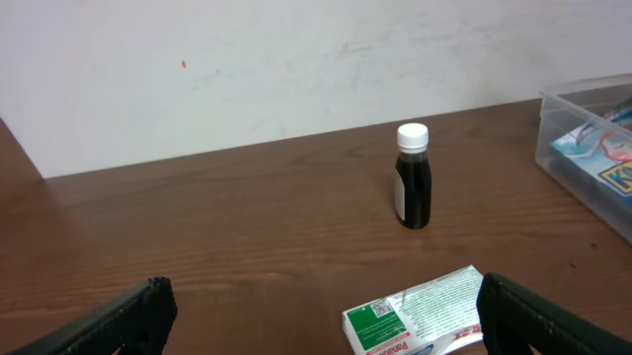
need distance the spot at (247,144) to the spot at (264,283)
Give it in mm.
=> 354 millimetres
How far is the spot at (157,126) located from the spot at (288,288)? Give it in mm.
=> 440 millimetres
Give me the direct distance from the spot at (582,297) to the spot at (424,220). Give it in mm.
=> 145 millimetres
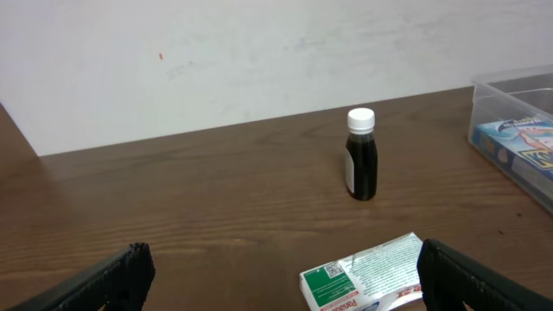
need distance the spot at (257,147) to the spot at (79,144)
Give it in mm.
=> 428 millimetres
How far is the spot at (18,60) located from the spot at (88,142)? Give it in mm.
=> 192 millimetres
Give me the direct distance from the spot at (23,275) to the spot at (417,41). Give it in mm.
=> 721 millimetres
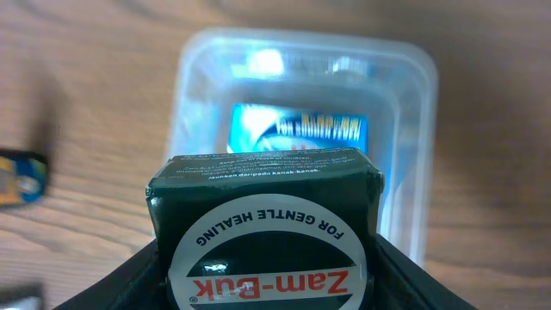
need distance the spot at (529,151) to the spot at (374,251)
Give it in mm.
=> 236 millimetres
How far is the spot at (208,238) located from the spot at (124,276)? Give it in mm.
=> 20 millimetres
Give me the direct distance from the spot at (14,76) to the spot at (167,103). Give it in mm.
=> 160 millimetres
